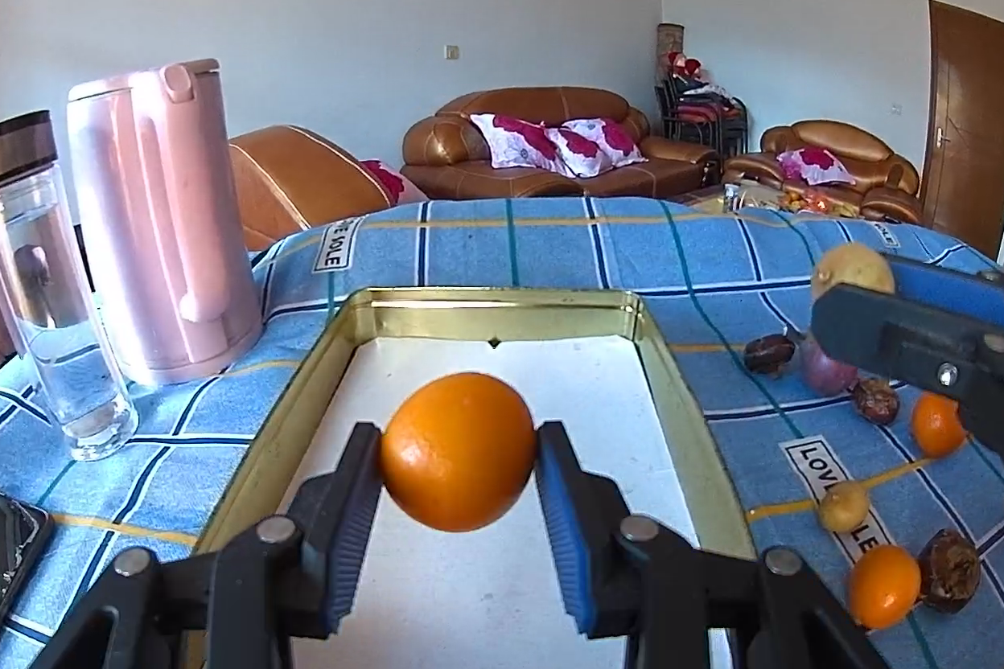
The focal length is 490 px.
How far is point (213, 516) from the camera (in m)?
0.158
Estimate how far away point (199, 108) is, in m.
0.226
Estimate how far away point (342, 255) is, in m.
0.415
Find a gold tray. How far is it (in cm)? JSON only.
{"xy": [294, 396], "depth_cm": 24.0}
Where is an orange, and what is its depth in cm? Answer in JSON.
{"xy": [458, 451], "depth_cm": 10.1}
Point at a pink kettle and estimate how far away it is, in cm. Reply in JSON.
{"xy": [162, 227], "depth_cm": 27.6}
